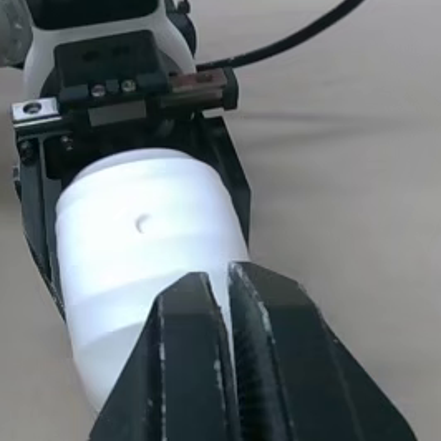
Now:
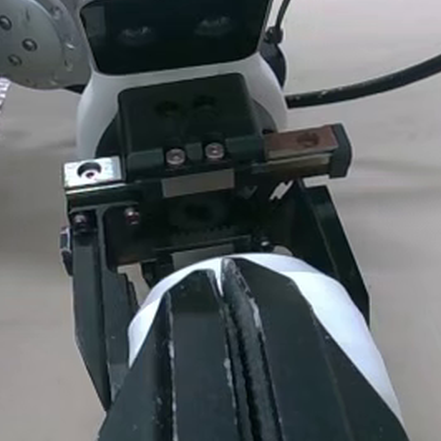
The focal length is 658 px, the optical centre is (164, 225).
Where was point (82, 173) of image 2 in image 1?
[26, 110]
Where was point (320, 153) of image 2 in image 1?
[214, 88]
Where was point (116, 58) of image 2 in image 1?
[50, 16]
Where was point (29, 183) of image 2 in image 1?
out of view
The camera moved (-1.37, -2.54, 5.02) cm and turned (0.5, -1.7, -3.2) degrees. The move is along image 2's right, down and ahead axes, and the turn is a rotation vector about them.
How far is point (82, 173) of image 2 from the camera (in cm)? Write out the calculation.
In image 1: (26, 110)
Lens distortion: small
Without the rotation = (26, 110) rotated by (-0.5, 1.7, 3.2) degrees = (53, 110)
Disparity in y = 110 − 173 = -63 px
Pixels from centre = 110 − 225 = -115 px
Depth = (focal length × move down − pixels from centre × move ahead) ÷ disparity = (658 × (-2.54) − (-115) × 5.02) ÷ (-63) = (-1671.32 − (-577.3)) ÷ (-63) = -1094.02 ÷ (-63) = 17.4 cm
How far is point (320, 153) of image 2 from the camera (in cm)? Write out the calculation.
In image 1: (214, 88)
Lens distortion: small
Without the rotation = (214, 88) rotated by (-0.5, 1.7, 3.2) degrees = (241, 97)
Disparity in x = 241 − 320 = -79 px
Pixels from centre = 241 − 164 = 77 px
Depth = (focal length × move right − pixels from centre × move ahead) ÷ disparity = (658 × (-1.37) − 77 × 5.02) ÷ (-79) = (-901.46 − 386.54) ÷ (-79) = -1288 ÷ (-79) = 16.3 cm
